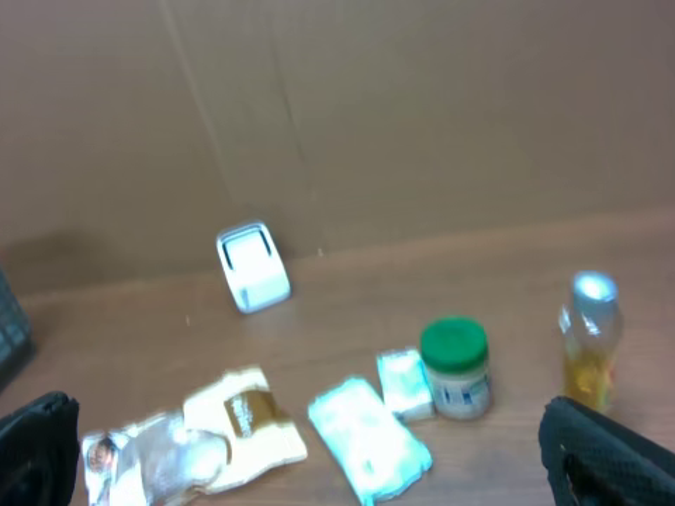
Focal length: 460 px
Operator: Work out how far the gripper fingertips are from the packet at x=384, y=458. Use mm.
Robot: About 377 mm.
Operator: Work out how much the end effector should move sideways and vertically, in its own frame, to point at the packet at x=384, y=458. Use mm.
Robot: Right by 57 mm, down by 286 mm.
